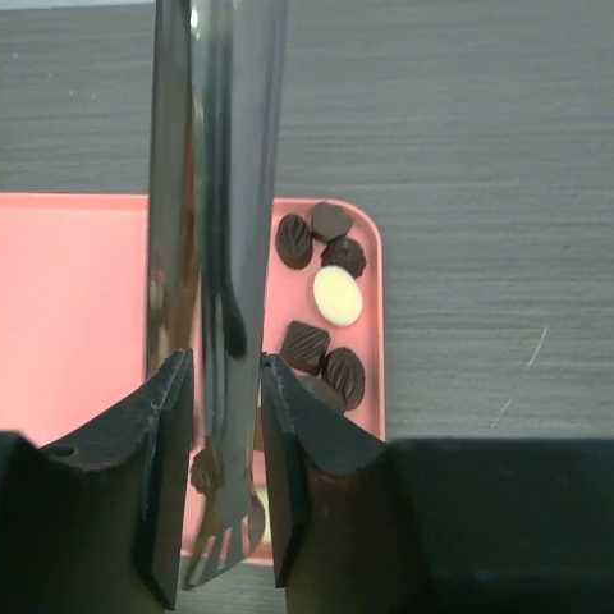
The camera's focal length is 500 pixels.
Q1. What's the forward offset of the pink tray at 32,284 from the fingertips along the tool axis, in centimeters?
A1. Something like 14.6 cm.

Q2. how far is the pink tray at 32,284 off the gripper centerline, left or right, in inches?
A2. 5.3 in to the left or so.

